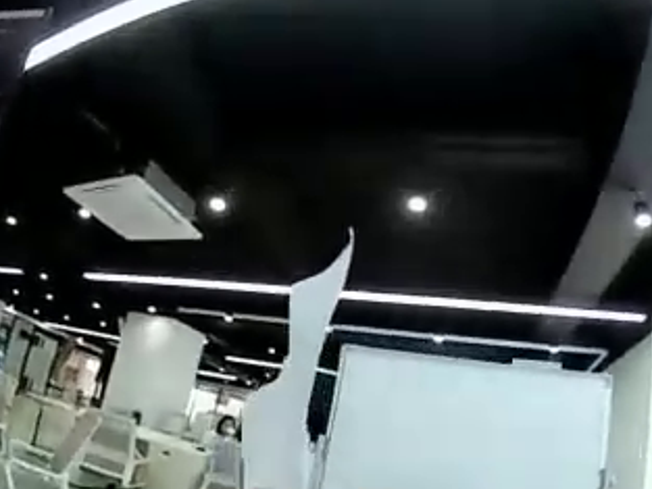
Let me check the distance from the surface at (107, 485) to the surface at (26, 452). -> 1.05 m
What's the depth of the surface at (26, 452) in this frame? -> 2.21 m
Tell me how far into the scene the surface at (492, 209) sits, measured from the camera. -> 3.19 m
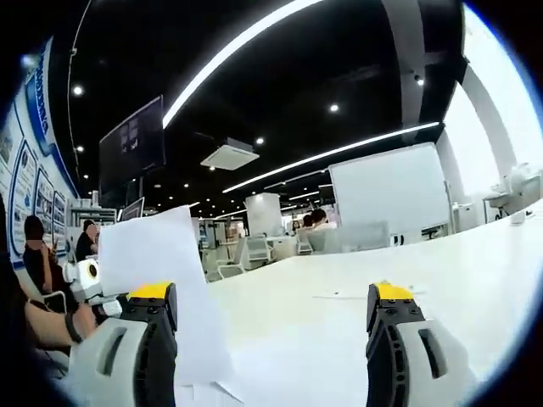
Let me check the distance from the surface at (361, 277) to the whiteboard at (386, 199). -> 0.82 m
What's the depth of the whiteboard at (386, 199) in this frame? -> 1.06 m
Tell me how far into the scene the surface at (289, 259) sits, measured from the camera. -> 1.10 m
